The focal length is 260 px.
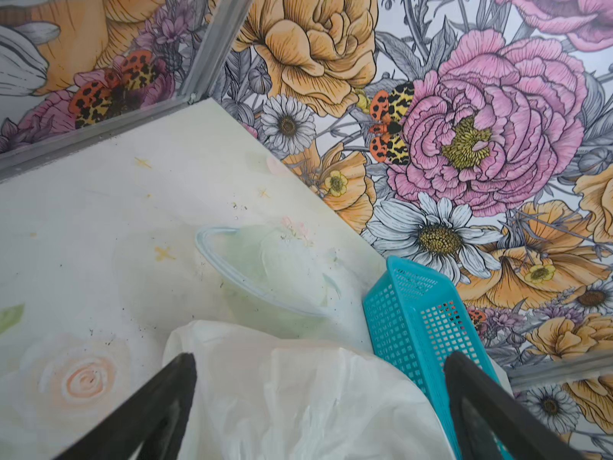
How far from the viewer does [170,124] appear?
1.464 feet

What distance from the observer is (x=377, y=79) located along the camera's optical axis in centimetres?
48.4

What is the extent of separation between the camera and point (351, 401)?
254 millimetres

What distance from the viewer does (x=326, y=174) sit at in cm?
62.3

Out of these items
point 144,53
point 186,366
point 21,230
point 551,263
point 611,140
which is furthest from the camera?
point 551,263

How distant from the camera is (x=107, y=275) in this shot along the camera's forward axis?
11.27 inches

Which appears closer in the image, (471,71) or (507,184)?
(471,71)

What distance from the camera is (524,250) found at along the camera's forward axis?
0.586 meters

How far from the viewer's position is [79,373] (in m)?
0.239

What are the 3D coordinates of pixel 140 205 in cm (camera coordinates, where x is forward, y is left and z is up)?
(34.6, 21.3, 3.0)

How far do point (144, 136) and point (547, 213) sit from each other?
0.786 m

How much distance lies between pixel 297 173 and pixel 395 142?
0.242m

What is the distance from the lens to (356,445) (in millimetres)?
255

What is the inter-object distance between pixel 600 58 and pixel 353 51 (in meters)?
0.399

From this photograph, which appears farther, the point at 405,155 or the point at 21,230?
the point at 405,155

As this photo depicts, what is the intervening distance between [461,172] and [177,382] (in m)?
0.605

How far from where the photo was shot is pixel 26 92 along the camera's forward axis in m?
0.293

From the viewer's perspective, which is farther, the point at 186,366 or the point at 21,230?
the point at 21,230

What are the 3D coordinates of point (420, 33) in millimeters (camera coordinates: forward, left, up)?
(428, -200, 320)

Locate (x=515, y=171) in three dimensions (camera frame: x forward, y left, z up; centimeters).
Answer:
(50.2, -43.1, 11.3)

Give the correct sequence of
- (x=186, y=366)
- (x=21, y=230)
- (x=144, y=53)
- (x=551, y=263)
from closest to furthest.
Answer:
(x=186, y=366)
(x=21, y=230)
(x=144, y=53)
(x=551, y=263)

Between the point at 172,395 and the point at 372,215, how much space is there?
60.9cm

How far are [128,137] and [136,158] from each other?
3.7cm
